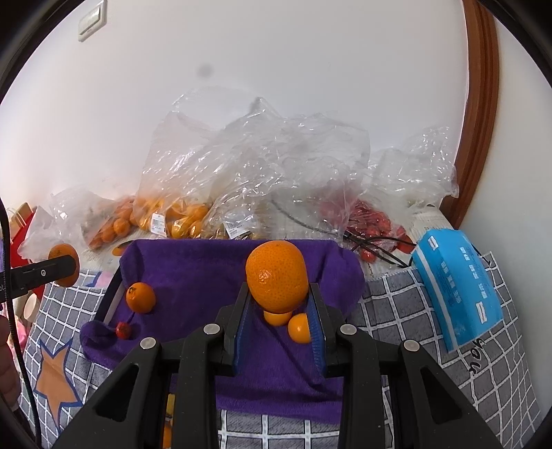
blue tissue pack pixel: (459, 286)
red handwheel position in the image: Red handwheel not found
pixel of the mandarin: (140, 296)
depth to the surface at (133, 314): 23.4 centimetres
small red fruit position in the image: (123, 330)
